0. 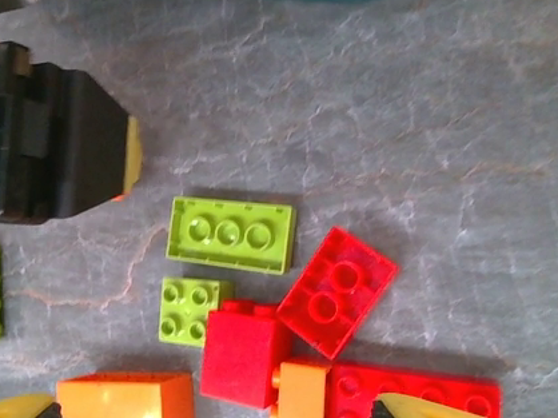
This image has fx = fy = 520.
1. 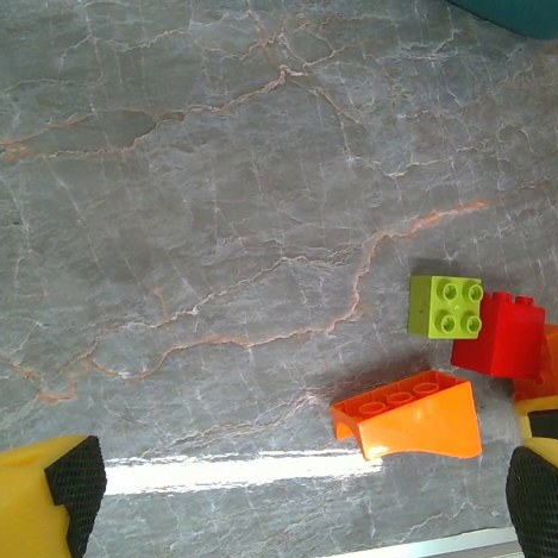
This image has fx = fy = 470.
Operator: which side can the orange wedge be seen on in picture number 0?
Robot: left
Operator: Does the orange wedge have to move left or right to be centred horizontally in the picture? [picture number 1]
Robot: left
